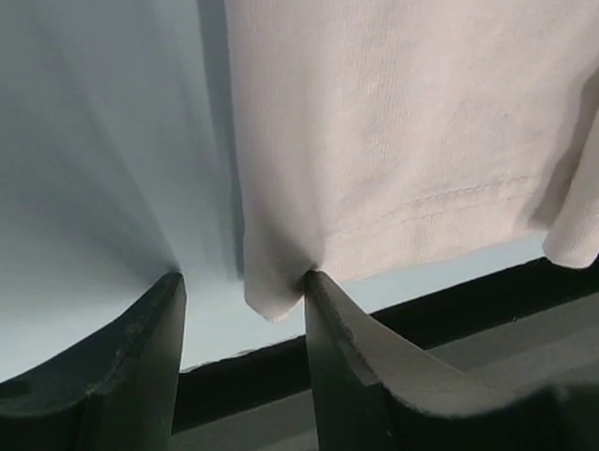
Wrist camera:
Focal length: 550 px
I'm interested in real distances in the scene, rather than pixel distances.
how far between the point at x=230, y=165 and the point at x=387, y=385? around 6.7 cm
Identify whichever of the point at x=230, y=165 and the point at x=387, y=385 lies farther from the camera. the point at x=230, y=165
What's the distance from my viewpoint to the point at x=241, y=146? around 11.5 cm
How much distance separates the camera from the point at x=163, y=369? around 11.4 cm
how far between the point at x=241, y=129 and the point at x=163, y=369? around 5.2 cm
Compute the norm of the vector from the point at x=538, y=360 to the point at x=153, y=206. around 21.0 cm
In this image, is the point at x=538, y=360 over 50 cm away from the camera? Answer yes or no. no
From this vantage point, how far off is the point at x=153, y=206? around 12.6 cm
